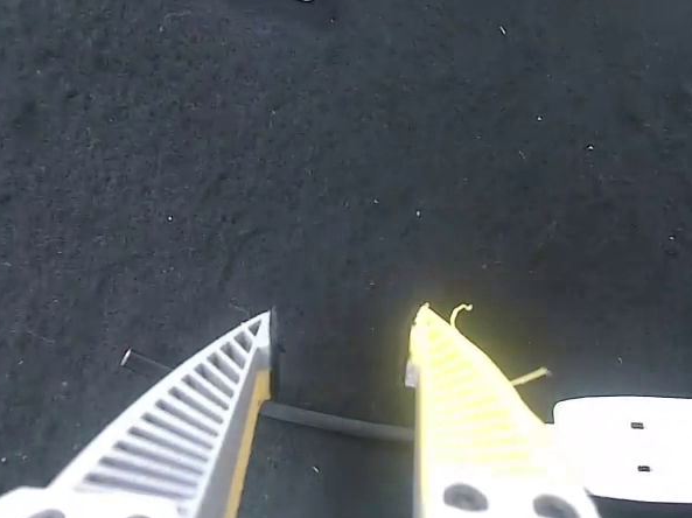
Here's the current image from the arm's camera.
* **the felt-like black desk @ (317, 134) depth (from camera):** 20 cm
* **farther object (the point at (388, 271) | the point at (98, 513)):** the point at (388, 271)
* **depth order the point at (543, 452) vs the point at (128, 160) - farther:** the point at (128, 160)
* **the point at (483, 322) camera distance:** 18 cm
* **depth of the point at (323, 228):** 19 cm
